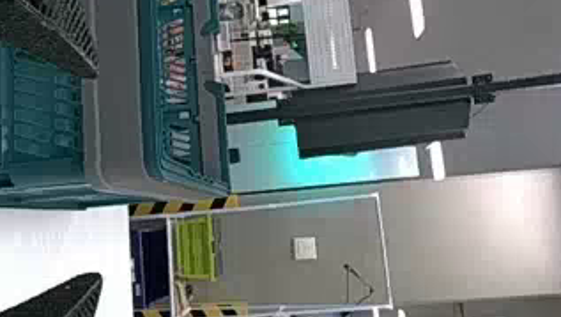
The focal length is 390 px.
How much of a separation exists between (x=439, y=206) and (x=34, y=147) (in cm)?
224.8

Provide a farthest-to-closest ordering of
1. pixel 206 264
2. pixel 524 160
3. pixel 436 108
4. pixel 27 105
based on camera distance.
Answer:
1. pixel 524 160
2. pixel 206 264
3. pixel 436 108
4. pixel 27 105

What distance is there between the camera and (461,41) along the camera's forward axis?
3437 mm

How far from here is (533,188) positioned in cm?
223.9

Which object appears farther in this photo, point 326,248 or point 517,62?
point 517,62

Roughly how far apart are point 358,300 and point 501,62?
6.553 feet

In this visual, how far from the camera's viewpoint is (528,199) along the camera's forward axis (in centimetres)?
223.1

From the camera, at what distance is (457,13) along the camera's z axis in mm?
3490

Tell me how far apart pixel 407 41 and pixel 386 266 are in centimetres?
332.4

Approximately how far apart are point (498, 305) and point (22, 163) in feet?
11.297

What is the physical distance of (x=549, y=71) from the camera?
242.2 cm

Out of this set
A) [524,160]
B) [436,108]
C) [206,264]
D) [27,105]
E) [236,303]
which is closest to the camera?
[27,105]

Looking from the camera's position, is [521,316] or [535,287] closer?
[535,287]

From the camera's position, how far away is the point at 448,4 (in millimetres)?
3658

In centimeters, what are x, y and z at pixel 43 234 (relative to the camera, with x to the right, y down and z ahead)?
(-33.0, 10.6, 50.6)

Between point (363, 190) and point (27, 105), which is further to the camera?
point (363, 190)

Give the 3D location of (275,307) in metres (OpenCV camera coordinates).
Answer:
(-0.034, 0.847, 2.155)

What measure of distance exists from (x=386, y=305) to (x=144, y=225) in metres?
1.361

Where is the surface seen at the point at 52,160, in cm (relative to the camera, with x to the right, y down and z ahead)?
(-17.7, 0.1, 28.5)

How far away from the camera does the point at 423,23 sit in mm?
4183

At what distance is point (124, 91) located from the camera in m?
0.292

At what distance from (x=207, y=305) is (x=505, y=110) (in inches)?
97.05

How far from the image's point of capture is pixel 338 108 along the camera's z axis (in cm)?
158.0
